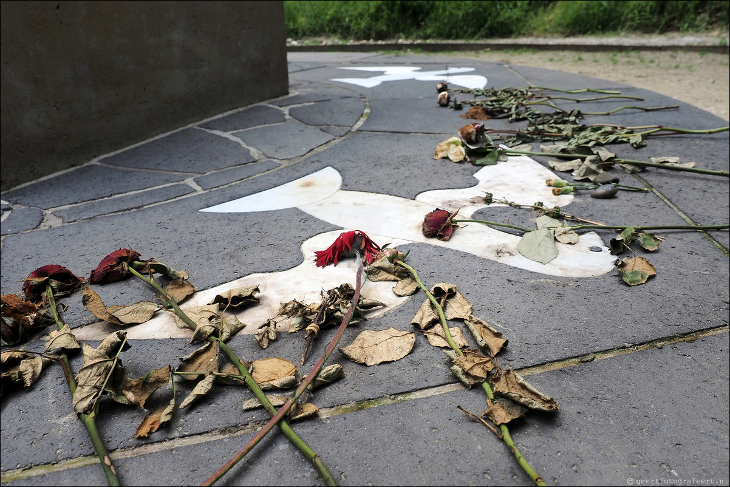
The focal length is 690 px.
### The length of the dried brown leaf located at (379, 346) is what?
5.7 centimeters

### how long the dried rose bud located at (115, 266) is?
5.1 centimeters

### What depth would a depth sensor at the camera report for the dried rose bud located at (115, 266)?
62.4 centimeters

